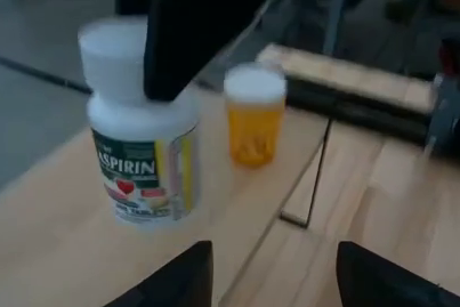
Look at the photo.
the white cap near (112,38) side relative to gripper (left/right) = left
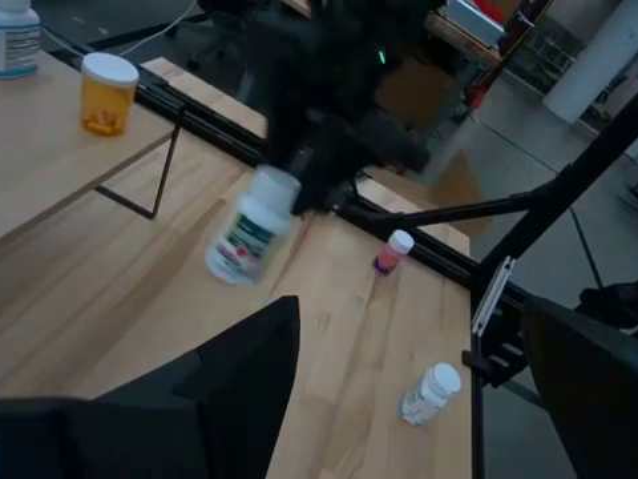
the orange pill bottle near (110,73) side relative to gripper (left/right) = left
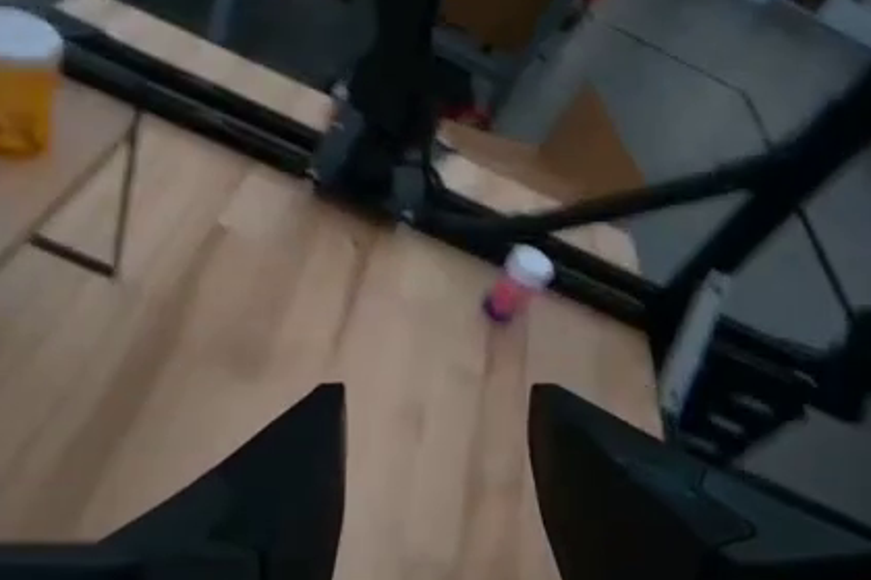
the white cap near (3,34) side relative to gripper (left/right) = left
